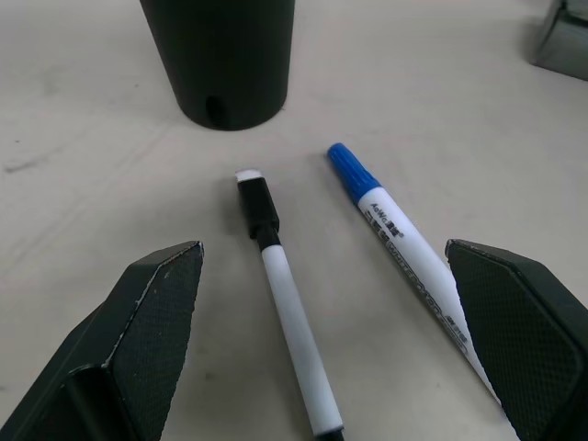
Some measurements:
Q: Please tell me the depth of the spot at <412, 421> as seen from the camera. (in metres)
A: 0.113 m
Q: what's the real distance the spot at <482, 303> to the spot at <60, 243>
(in metres)
A: 0.150 m
Q: Please compute the straight-line distance between the spot at <390, 114> and the spot at <412, 421>. (in metres)
A: 0.144 m
Q: what depth is the spot at <390, 114> at
(in metres)
A: 0.192 m
Q: How far away from the viewer does the spot at <142, 299> sit? (in metres)
A: 0.066 m
Q: Please tell me whether the spot at <482, 303> or the spot at <60, 243> is farther from the camera.
A: the spot at <60, 243>
